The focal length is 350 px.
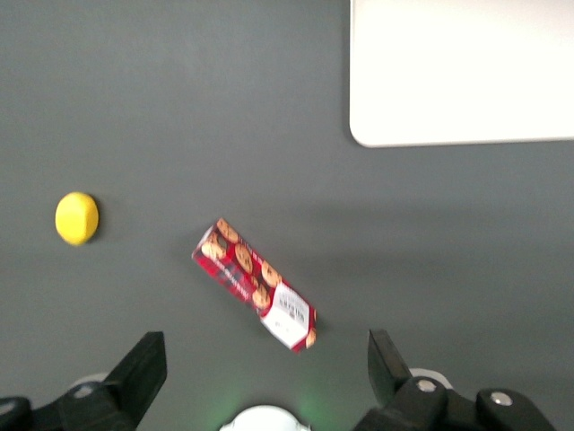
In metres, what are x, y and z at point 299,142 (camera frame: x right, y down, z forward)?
(0.015, -0.121, 0.541)

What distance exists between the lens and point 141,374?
12.5 cm

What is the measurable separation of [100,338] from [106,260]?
0.159 meters

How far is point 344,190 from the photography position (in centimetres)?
56.4

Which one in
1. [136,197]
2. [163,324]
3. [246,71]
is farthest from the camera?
[163,324]

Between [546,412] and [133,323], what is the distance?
2.659 ft

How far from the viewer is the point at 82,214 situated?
0.543 m

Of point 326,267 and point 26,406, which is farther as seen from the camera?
point 326,267

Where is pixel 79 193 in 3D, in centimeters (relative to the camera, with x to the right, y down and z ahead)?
(-33.8, -4.3, 55.6)

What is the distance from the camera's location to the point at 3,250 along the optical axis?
58.8 cm

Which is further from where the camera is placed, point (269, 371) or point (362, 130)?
point (269, 371)

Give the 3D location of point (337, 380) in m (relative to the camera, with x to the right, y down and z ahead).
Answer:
(0.092, 0.307, 0.665)

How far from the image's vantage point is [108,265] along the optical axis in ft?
1.961

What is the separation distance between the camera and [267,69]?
0.511 metres

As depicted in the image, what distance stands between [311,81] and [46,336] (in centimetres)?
65.0

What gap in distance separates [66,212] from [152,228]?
128mm

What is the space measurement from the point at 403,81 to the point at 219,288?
450 millimetres

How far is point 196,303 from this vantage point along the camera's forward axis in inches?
24.42

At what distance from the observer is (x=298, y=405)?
26.84 inches

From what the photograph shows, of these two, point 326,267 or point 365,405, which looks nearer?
point 326,267

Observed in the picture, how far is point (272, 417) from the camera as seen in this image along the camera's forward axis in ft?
2.202

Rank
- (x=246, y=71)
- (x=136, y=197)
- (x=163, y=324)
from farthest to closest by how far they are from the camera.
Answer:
1. (x=163, y=324)
2. (x=136, y=197)
3. (x=246, y=71)

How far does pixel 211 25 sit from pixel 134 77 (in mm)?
136
